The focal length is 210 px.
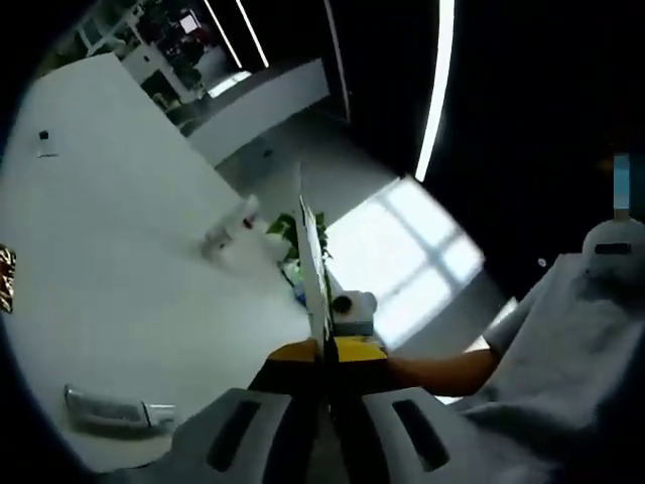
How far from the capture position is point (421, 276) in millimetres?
2417

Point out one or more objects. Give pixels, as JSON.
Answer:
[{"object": "thin flat panel", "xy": [312, 262]}, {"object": "grey-white tube", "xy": [116, 410]}, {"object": "white table", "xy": [121, 252]}, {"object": "white shirt", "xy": [574, 343]}]

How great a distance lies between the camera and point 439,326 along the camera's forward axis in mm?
2169

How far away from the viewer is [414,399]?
0.050m

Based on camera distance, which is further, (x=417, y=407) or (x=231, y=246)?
(x=231, y=246)

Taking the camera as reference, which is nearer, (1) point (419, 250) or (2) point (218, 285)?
(2) point (218, 285)

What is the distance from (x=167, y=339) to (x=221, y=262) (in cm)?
33.2

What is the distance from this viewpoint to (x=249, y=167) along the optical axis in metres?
3.277

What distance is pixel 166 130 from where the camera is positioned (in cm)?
61.8

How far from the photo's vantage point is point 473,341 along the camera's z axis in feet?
6.567

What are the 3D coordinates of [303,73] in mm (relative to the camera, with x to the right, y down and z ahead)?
(-316, -2373, 2303)

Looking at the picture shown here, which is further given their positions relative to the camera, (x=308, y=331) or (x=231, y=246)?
(x=308, y=331)

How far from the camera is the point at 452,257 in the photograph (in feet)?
7.958

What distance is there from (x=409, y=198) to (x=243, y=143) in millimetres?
2505

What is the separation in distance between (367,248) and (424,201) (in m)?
1.094

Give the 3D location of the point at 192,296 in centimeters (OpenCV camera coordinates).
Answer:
(-23.5, 9.6, 31.5)

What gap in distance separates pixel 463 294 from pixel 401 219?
1.295 metres

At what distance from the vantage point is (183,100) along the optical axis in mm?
1682
